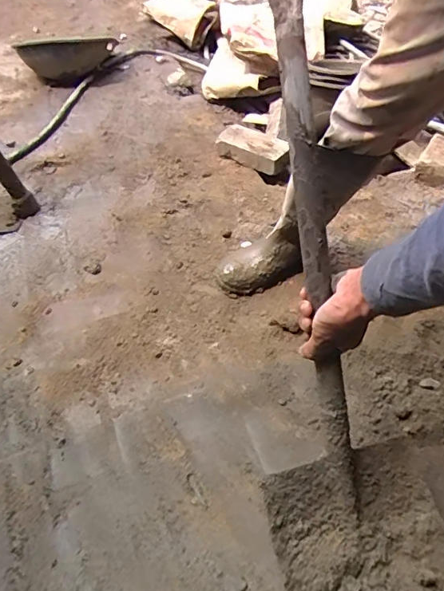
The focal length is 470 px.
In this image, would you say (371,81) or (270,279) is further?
(270,279)

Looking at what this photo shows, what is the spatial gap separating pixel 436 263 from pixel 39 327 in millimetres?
843

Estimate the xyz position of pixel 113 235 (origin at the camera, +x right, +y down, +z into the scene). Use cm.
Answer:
(-27.9, -15.6, 121.5)

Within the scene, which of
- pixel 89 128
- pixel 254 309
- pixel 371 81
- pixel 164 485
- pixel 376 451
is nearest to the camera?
pixel 371 81

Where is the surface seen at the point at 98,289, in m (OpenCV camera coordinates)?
(-0.283, -0.017, 1.092)

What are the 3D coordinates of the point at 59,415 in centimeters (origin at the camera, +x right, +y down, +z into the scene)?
(-29.4, 21.4, 88.5)

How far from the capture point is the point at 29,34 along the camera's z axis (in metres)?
2.302

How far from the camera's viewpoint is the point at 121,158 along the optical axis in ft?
4.851

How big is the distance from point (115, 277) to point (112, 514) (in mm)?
518

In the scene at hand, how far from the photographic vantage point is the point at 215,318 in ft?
3.279

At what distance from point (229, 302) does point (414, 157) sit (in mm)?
782

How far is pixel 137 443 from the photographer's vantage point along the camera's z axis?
835mm

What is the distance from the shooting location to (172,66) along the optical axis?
77.52 inches

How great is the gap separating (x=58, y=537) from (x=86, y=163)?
1072 mm

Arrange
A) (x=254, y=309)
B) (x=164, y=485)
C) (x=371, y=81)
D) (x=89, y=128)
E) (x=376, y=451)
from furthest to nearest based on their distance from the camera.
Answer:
1. (x=89, y=128)
2. (x=254, y=309)
3. (x=164, y=485)
4. (x=376, y=451)
5. (x=371, y=81)

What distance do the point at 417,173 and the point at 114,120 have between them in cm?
104.8

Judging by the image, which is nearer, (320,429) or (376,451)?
(376,451)

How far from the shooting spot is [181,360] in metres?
0.937

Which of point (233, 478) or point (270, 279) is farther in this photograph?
point (270, 279)

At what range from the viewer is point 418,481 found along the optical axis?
69.5cm

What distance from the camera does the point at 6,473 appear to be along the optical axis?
2.690 ft

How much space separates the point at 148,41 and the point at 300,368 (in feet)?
6.373

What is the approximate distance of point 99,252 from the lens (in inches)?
45.82
